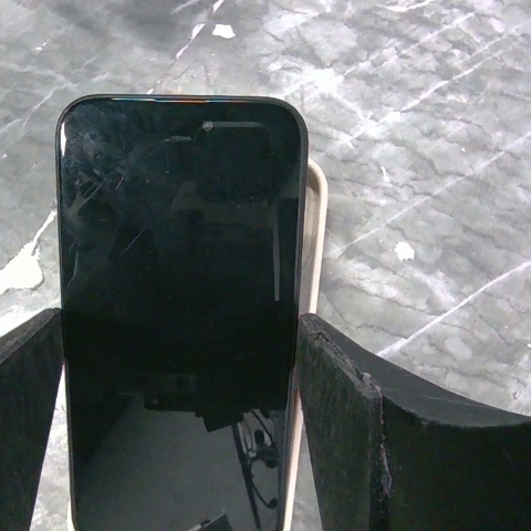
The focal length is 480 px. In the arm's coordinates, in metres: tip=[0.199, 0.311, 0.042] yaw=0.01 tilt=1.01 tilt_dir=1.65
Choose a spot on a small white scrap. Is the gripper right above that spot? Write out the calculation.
Small white scrap: pixel (224, 32)
Where the gripper would land: (183, 323)
Offset right in the picture: about 0.011 m
Offset up in the picture: about 0.117 m
Picture right, in the arm's axes = (cos(yaw), sin(yaw)) = (cos(0.01), sin(0.01)) = (1.000, 0.010)
Picture up, in the arm's axes = (-sin(yaw), cos(yaw)) = (-0.010, 1.000)
Move = offset right * picture right + offset up * picture up = 0.011 * (1.000, 0.010) + 0.117 * (-0.010, 1.000) = (0.010, 0.117) m
Goal = tip + move = (0.199, 0.311) + (0.010, 0.117) = (0.209, 0.428) m
Length of the move = sqrt(0.010^2 + 0.117^2) = 0.117 m
Lined up (within 0.02 m)? 0.117 >= 0.02, so no
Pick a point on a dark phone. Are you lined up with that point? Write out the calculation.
Dark phone: pixel (181, 168)
Where the gripper would land: (183, 323)
Offset right in the picture: about 0.003 m
Offset up in the picture: about 0.040 m
Picture right, in the arm's axes = (cos(yaw), sin(yaw)) = (cos(0.01), sin(0.01)) = (1.000, 0.010)
Picture up, in the arm's axes = (-sin(yaw), cos(yaw)) = (-0.010, 1.000)
Move = offset right * picture right + offset up * picture up = 0.003 * (1.000, 0.010) + 0.040 * (-0.010, 1.000) = (0.003, 0.040) m
Goal = tip + move = (0.199, 0.311) + (0.003, 0.040) = (0.202, 0.351) m
Length of the move = sqrt(0.003^2 + 0.040^2) = 0.040 m
Lined up (within 0.02 m)? 0.040 >= 0.02, so no
